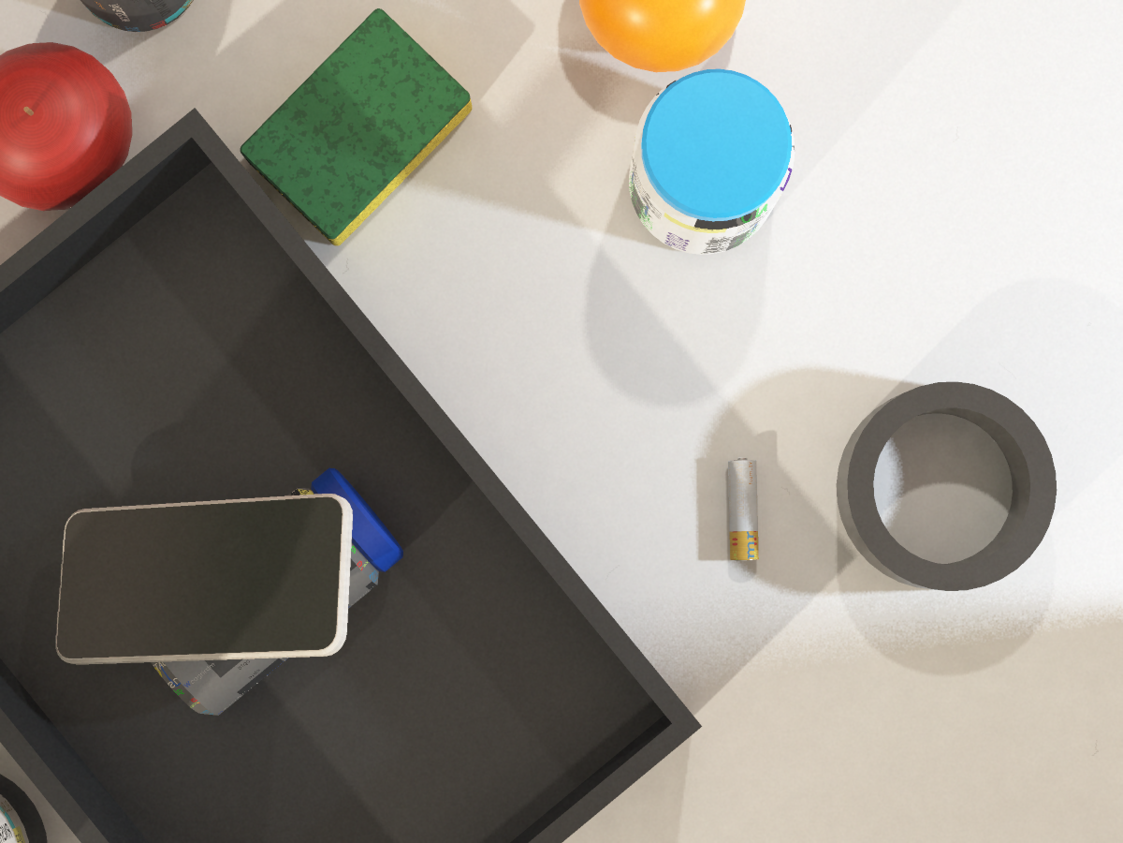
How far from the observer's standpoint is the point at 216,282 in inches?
49.02

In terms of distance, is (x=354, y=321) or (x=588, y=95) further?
(x=588, y=95)

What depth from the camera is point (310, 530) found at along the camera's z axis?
3.765ft

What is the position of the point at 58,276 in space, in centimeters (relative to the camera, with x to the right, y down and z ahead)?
(-25.0, -7.2, 122.8)

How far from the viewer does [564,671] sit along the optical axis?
1235 mm

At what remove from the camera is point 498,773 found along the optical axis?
123.2 centimetres

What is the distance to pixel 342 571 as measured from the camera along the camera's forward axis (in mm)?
1137

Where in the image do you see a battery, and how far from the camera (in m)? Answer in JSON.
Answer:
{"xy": [743, 510], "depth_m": 1.228}

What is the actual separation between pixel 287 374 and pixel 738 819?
318mm

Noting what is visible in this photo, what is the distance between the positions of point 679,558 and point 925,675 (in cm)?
13.6

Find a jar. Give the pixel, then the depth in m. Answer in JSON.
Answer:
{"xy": [710, 161], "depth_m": 1.129}

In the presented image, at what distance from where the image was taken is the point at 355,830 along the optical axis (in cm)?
123.0

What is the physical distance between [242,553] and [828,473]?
0.298 m

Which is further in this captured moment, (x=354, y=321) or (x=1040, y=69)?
(x=1040, y=69)

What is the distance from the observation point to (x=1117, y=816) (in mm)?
1234

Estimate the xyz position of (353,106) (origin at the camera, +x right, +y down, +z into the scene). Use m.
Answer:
(-0.103, -0.156, 1.219)

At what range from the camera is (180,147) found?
3.865 feet

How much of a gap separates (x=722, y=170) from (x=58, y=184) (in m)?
0.322
